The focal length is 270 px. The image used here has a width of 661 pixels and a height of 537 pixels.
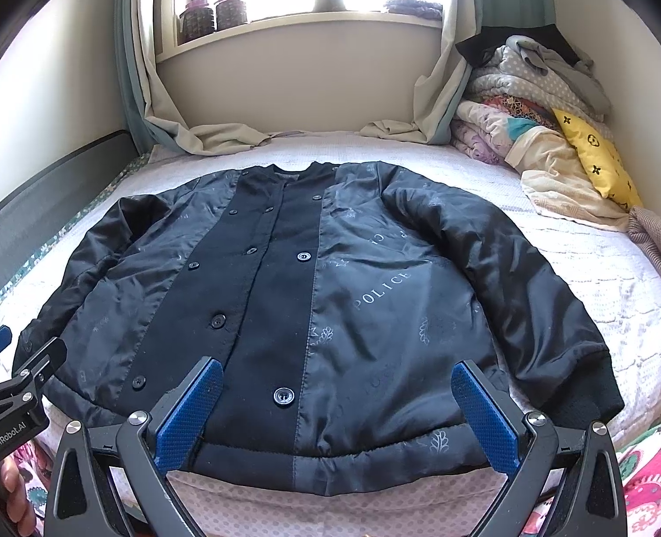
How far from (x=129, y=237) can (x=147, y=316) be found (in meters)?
0.190

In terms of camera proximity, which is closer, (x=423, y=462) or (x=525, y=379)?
(x=423, y=462)

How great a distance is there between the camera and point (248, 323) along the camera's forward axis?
227 mm

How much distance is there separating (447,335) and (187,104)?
1.255 metres

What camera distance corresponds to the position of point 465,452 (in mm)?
109

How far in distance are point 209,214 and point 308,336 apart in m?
0.326

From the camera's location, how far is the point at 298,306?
9.47 inches

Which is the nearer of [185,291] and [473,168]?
[185,291]

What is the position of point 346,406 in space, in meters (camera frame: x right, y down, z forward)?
(0.010, 0.088, 0.157)

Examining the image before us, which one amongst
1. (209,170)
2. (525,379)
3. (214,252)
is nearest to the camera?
(525,379)

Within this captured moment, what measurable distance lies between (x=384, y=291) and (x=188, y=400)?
18.0 cm

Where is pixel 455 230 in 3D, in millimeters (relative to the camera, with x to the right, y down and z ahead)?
(122, -38, 245)

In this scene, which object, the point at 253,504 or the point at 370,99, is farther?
the point at 370,99

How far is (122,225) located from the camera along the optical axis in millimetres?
325

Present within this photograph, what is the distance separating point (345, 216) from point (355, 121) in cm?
83.9

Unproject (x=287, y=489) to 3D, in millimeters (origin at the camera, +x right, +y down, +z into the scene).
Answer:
(-26, 129, 119)

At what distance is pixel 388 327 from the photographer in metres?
0.198

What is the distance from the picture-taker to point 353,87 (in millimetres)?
894

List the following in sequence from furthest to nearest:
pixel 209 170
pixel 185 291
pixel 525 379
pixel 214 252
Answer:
pixel 209 170 > pixel 214 252 > pixel 185 291 > pixel 525 379

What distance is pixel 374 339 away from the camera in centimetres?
19.4

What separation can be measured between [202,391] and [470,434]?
0.140 meters

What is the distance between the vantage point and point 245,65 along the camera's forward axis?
822mm

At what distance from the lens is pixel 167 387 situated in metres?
0.175
